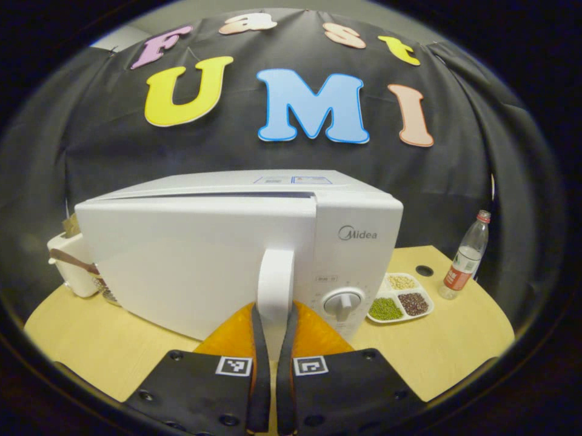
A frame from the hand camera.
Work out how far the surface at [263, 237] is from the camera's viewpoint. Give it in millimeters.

146mm

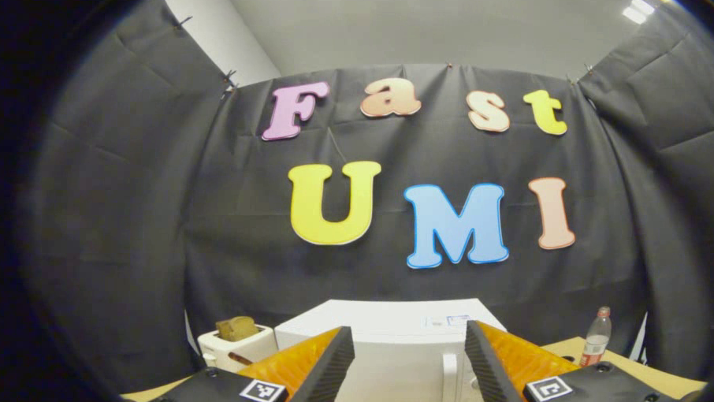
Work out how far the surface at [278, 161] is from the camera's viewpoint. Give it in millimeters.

1014mm

